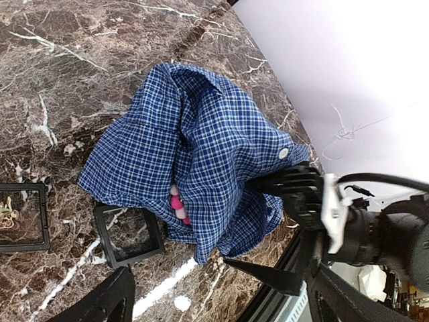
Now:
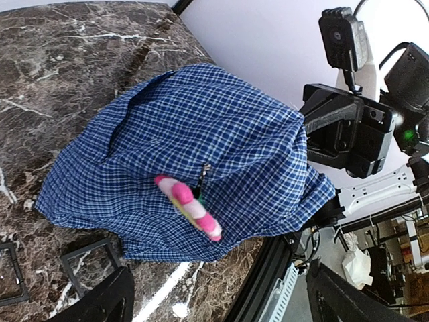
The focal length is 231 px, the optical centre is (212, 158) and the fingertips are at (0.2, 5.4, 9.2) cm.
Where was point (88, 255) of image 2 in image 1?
[124, 214]
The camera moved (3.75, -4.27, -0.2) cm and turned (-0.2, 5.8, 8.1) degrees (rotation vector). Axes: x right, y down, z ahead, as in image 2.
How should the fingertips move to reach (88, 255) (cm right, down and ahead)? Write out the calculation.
Same point in image 1: (124, 214)
Lens distortion: too large to triangulate
Estimated depth ≈ 24.7 cm
Right of the camera ≈ -15.7 cm
Down from the camera ≈ 12.4 cm
Offset = (right, down, depth) − fingertips = (-15.7, 12.4, 24.7) − (0.2, 5.4, 9.2) = (-15.9, 7.0, 15.5) cm
Is that point where the fingertips would close? no
